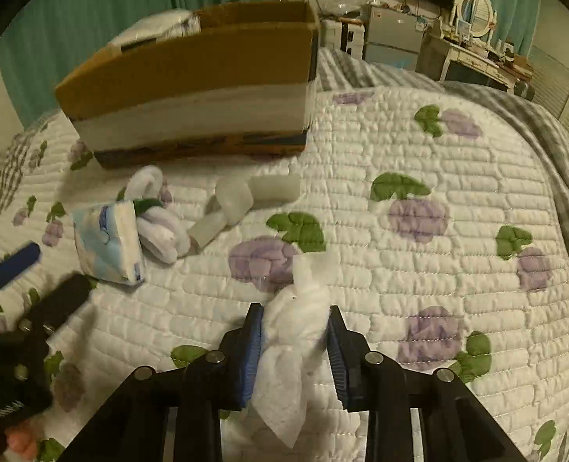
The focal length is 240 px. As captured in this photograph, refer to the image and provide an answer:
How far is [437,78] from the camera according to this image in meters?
1.33

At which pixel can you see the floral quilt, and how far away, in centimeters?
(431, 220), 15.7 centimeters

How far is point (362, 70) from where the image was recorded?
0.28 m

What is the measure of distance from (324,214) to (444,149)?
0.13 metres

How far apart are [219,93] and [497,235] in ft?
0.77

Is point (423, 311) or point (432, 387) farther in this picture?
point (423, 311)

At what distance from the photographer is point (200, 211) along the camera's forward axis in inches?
7.07

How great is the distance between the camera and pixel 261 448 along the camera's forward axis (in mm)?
93

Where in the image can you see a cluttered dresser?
(479,59)

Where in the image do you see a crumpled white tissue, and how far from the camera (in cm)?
[294,338], 10.1 cm

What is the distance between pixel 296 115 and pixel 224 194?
0.08 metres

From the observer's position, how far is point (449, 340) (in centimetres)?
11.6

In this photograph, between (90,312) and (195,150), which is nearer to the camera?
(90,312)

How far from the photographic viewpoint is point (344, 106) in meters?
0.22

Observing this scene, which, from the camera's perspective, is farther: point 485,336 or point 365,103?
point 365,103

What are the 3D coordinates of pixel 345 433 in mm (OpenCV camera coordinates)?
(33, 111, 95)

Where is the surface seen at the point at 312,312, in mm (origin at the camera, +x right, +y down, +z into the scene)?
(13, 38, 108)

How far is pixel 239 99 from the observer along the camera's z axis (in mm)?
148

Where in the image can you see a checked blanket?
(530, 115)

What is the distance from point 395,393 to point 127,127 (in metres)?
0.23

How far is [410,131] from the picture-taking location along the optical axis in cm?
18.9
